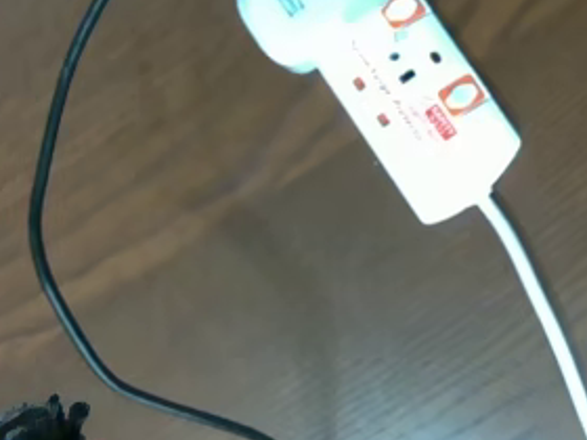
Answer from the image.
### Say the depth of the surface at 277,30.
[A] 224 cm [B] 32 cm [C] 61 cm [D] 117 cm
[B]

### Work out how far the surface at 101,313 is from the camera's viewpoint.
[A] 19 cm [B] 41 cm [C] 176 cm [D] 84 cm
[B]

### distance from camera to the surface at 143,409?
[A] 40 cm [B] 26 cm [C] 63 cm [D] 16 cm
[A]

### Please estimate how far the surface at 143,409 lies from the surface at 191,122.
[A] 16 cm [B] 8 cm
[A]

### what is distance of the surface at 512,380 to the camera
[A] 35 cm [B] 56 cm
[A]

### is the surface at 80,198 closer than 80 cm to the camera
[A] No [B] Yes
[B]

